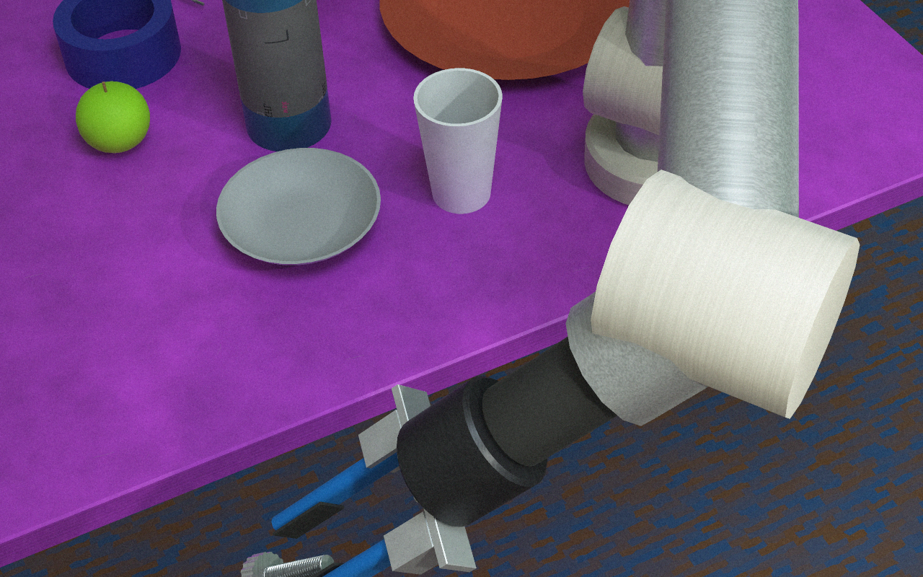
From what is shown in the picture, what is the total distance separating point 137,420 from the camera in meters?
1.047

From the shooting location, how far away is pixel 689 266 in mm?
633

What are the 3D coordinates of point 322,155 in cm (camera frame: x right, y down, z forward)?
(-11.8, -11.3, 119.9)

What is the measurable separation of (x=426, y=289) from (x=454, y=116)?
0.496ft

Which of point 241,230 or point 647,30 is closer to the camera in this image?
point 647,30

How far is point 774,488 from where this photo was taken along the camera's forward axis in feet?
6.477

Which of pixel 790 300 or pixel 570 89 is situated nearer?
pixel 790 300

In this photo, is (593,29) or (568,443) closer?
(568,443)

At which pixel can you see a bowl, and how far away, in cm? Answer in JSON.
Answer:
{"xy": [298, 206], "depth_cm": 118.6}

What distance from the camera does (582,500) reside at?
1.970m

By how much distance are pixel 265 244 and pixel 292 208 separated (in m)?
0.045

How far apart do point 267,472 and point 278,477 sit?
0.019m

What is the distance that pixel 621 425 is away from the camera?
2.053m

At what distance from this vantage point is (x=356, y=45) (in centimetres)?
133.4

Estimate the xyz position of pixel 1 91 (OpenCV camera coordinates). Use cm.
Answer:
(-42.4, -18.2, 130.3)

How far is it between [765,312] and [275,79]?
2.143 ft

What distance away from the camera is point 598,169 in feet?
3.856

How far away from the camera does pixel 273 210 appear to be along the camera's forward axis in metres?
1.184
